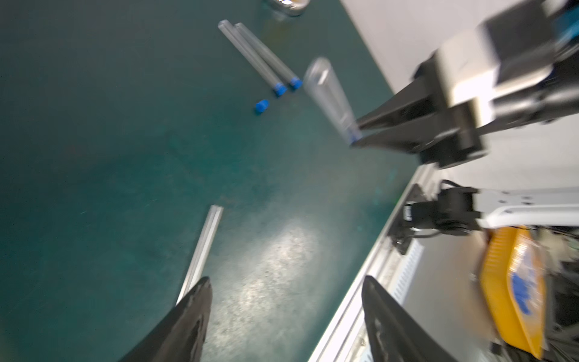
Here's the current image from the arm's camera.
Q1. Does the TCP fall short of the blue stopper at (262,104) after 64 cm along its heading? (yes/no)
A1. no

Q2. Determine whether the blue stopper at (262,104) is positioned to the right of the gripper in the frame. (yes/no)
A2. no

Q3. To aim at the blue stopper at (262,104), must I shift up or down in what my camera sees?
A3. up

